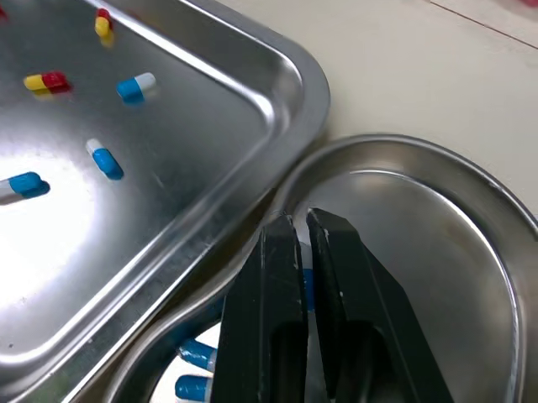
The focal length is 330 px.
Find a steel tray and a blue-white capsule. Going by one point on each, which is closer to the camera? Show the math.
Steel tray: pixel (96, 251), depth ≈ 13.6 cm
Blue-white capsule: pixel (131, 88), depth ≈ 17.7 cm
Comparison: 13.6 < 17.7
Closer to the camera: steel tray
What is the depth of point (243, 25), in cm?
17.2
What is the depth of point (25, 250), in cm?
13.5
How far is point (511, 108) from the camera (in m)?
0.180
